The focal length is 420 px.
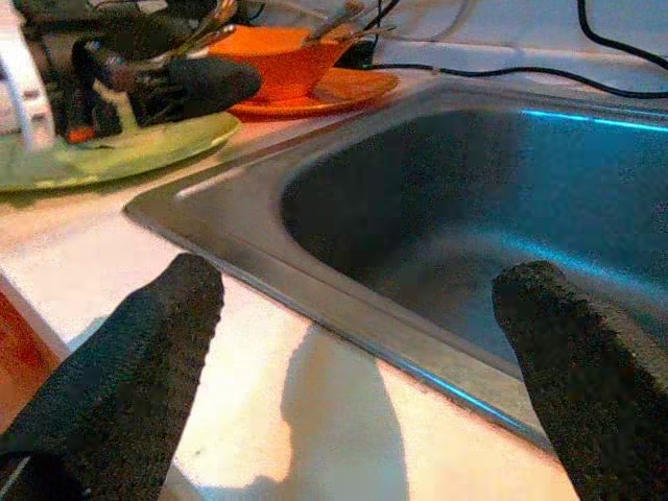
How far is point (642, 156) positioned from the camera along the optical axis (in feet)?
1.25

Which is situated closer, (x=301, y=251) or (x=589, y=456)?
(x=589, y=456)

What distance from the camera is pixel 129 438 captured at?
6.1 cm

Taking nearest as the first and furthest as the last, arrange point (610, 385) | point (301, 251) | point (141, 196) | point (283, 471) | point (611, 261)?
point (610, 385) < point (283, 471) < point (301, 251) < point (141, 196) < point (611, 261)

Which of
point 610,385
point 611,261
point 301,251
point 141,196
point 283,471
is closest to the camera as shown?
point 610,385

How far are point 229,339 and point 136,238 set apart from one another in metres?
0.10

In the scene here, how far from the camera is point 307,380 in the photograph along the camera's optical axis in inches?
5.46

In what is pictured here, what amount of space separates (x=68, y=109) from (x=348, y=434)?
214 mm

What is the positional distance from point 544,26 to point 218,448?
21.35 inches

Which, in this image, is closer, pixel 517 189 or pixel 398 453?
pixel 398 453

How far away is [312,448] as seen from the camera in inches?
4.70

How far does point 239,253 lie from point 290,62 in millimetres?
261

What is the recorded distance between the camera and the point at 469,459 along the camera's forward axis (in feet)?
0.37

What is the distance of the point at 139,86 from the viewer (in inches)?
8.62

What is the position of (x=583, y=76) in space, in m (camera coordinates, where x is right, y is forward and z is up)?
(0.280, 0.458, 0.187)

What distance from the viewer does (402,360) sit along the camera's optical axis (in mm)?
141

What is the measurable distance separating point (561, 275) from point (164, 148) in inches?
11.46

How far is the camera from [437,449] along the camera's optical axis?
11.6 cm

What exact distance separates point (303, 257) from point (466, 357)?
9.0cm

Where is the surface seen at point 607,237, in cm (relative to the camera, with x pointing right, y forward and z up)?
(28.2, 42.3, 0.8)

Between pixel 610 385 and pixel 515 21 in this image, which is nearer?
pixel 610 385

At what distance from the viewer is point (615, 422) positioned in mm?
65

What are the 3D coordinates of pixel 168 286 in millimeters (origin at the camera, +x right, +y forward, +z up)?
(-32, 81, -8)
